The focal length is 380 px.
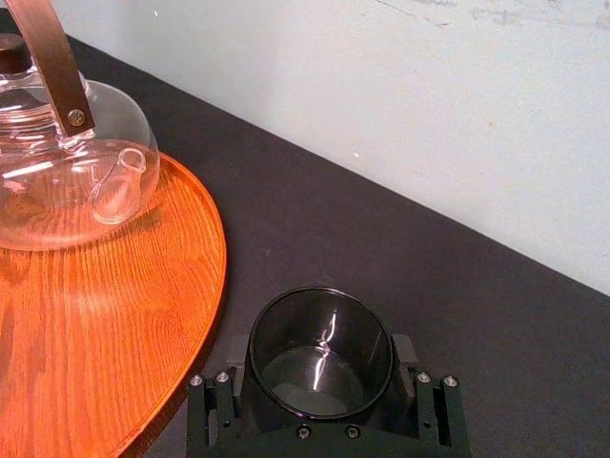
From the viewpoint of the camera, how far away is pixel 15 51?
222 mm

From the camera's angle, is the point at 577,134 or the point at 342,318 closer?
the point at 342,318

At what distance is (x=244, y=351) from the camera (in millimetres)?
168

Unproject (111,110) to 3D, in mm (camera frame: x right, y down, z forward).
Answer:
(-137, -87, 259)

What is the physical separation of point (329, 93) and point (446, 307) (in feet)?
0.696

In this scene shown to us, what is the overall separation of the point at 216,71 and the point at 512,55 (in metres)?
0.301

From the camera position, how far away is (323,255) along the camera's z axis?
0.288 m

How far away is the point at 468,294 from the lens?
27.2 centimetres

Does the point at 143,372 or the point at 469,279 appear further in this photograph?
the point at 469,279

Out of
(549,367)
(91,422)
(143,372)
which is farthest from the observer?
(549,367)

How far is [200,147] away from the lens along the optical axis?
1.256 feet

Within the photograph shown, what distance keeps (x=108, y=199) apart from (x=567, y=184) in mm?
312

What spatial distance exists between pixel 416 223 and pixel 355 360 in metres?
0.161

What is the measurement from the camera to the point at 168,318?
0.773 feet

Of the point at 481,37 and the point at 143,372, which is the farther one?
the point at 481,37

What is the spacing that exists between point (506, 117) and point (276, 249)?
0.626 feet

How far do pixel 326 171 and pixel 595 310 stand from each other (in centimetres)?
24.5

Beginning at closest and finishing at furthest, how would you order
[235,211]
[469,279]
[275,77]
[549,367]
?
[549,367] → [469,279] → [235,211] → [275,77]

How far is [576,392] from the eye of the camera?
0.735 feet

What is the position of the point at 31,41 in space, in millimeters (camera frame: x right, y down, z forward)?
(-135, -95, 183)

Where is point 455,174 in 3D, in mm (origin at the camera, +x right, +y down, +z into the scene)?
(122, -50, 309)

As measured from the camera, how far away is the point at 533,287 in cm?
28.1

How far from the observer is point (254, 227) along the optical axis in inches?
11.99
